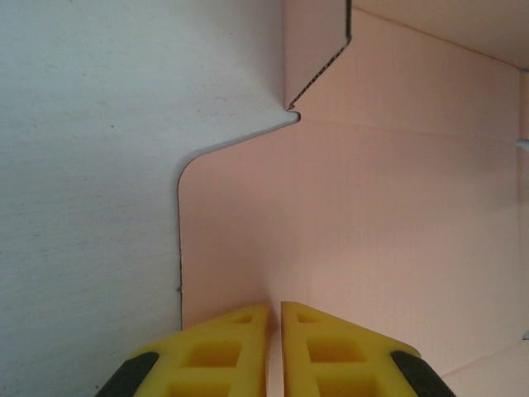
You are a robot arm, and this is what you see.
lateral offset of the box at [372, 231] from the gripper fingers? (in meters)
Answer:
0.04 right
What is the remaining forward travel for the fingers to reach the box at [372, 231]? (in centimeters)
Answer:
3
